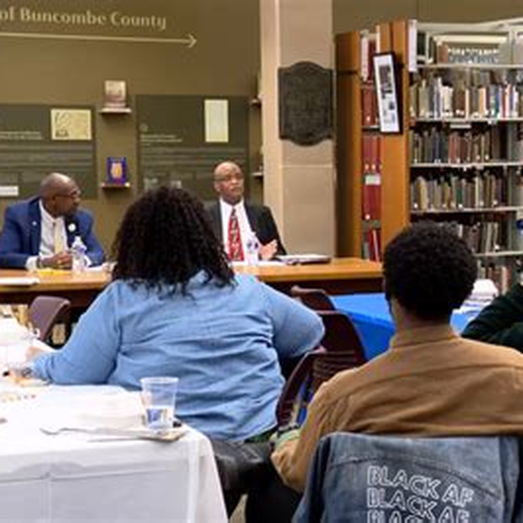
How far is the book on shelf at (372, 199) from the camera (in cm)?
1132.0
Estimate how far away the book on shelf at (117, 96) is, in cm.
1270.3
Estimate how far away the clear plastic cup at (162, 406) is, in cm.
318.8
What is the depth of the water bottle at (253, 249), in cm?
907.0
